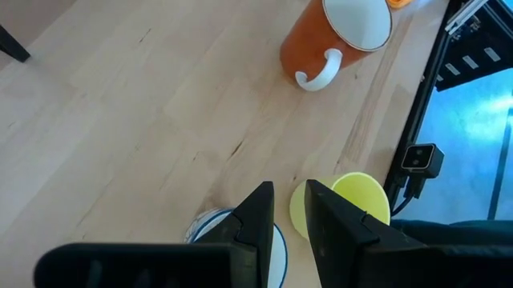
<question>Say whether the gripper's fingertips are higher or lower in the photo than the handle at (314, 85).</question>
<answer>In the photo, the gripper's fingertips appear lower than the handle at (314, 85).</answer>
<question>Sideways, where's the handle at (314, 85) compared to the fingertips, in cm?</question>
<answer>5 cm right.</answer>
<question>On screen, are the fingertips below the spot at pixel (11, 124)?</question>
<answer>Yes.</answer>
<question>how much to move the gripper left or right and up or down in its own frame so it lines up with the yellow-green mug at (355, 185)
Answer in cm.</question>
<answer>Move the gripper 10 cm right and 8 cm down.</answer>
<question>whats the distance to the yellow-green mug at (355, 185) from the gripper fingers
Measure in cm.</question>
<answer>approx 21 cm</answer>
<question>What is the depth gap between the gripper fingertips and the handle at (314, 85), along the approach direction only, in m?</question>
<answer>About 0.20 m along the axis.</answer>
